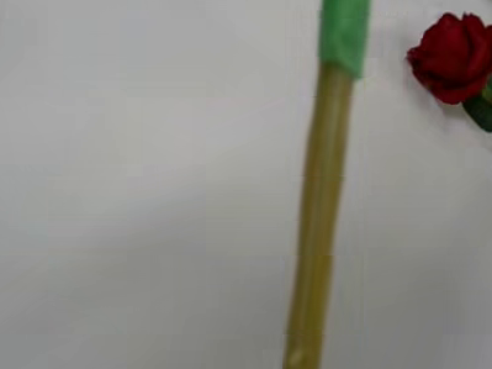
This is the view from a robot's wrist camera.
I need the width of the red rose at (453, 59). 7 centimetres.
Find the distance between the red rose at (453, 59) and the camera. 45 centimetres.
